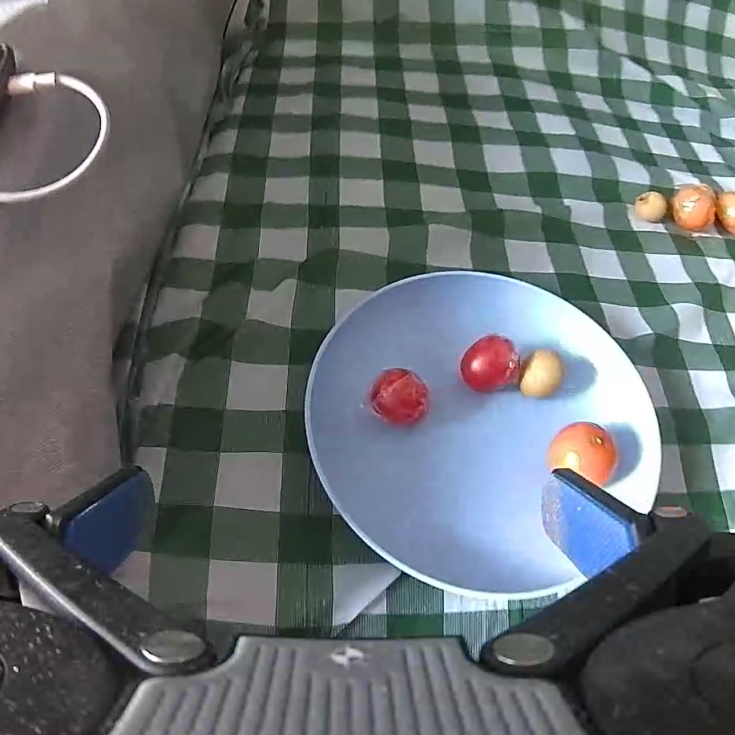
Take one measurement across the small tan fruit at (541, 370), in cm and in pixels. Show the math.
True size ≈ 2.8 cm
Edge pixels: (541, 349), (541, 398)
Size in the image = 398 − 349 = 49 px
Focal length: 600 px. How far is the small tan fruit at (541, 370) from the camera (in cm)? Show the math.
Depth = focal length × true size / size in the image = 600 × 2.8 / 49 = 34.3 cm
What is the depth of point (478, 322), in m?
0.355
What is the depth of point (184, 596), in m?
0.252
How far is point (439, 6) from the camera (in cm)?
56.7
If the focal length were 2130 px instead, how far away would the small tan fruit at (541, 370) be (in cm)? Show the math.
Depth = focal length × true size / size in the image = 2130 × 2.8 / 49 = 121.7 cm
